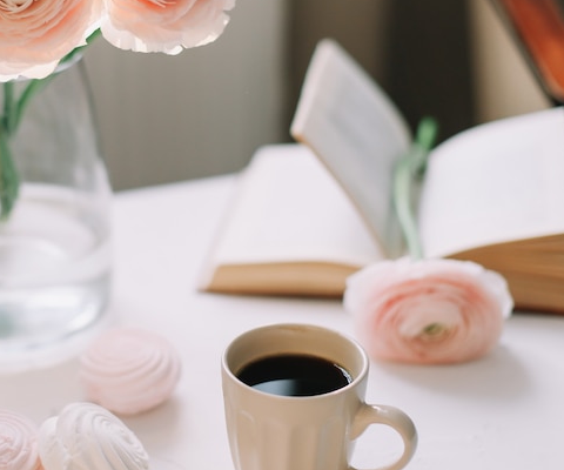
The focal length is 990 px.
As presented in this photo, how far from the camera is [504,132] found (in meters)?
1.09

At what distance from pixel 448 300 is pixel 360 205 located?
14 centimetres

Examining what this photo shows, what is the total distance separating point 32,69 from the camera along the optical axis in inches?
25.1

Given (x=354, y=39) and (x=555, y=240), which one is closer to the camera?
(x=555, y=240)

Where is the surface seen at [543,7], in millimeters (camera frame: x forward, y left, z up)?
(1384, -363, 316)

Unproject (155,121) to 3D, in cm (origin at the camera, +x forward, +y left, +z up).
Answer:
(166, 21, 19)

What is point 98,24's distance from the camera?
2.16 feet

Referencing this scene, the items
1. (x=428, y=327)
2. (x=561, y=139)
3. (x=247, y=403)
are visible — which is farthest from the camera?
(x=561, y=139)

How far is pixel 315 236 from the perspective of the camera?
974mm

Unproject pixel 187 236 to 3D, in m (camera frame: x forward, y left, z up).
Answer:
(1.08, 0.10, 0.00)

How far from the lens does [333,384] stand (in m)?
0.66

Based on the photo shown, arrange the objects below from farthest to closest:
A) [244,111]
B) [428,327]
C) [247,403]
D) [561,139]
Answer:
[244,111]
[561,139]
[428,327]
[247,403]

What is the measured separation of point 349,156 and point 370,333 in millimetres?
205

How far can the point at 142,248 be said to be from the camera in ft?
3.47

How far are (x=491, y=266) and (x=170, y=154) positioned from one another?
2.93ft

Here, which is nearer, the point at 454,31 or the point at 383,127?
the point at 383,127

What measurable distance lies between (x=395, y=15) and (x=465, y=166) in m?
0.84

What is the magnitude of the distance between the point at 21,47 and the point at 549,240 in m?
0.50

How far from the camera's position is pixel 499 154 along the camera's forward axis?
41.6 inches

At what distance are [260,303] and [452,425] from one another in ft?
0.82

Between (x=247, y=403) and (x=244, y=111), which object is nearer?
(x=247, y=403)

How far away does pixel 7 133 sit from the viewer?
31.4 inches

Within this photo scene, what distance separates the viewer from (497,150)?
1065 millimetres
